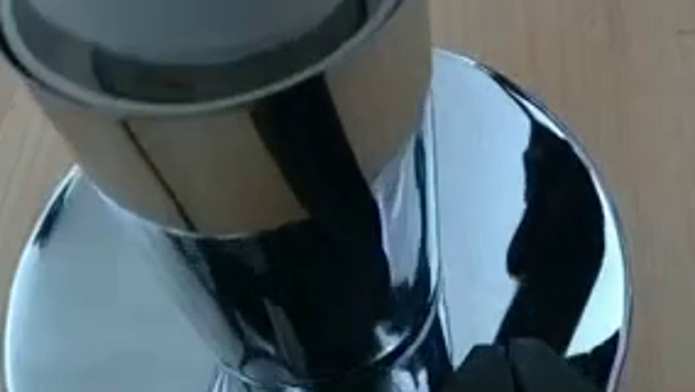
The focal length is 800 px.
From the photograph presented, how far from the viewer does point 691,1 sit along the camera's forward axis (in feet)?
0.551

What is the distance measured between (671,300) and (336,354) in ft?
0.195

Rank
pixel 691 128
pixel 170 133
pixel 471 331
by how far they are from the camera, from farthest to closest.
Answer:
1. pixel 691 128
2. pixel 471 331
3. pixel 170 133

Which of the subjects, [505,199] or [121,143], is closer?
[121,143]

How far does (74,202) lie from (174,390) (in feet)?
0.148

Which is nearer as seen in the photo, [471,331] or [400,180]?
[400,180]

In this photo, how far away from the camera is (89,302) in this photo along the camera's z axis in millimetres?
142

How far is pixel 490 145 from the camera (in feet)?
0.468

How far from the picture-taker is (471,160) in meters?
0.141

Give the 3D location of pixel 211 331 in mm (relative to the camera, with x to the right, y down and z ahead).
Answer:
(-20, 20, 120)

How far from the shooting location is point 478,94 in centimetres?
14.9

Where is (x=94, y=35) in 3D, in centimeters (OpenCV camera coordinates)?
(-2.2, -1.4, 7.4)

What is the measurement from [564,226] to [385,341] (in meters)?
0.037

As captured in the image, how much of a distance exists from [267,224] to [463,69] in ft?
0.250

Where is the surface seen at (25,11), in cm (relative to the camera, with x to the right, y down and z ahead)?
(-2.9, -1.7, 7.7)

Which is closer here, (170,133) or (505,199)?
(170,133)

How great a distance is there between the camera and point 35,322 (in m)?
0.142

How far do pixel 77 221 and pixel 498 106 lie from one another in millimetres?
80

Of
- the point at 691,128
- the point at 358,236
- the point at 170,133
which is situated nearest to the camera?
the point at 170,133

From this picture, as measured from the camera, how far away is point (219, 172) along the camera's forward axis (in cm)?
8.2

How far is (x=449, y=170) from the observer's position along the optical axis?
14.1 cm

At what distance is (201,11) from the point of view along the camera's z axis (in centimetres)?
7.0
